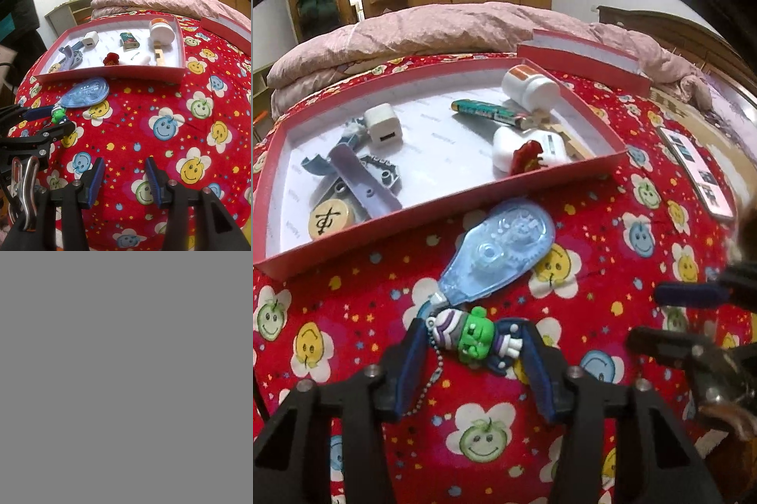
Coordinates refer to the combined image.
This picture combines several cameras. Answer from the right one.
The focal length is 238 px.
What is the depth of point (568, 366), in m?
0.082
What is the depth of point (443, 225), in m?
0.146
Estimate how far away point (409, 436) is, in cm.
10.2
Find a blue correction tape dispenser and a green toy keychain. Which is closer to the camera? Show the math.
Blue correction tape dispenser: pixel (500, 252), depth ≈ 13.0 cm
Green toy keychain: pixel (476, 342), depth ≈ 10.7 cm
Comparison: 10.7 < 13.0
Answer: green toy keychain
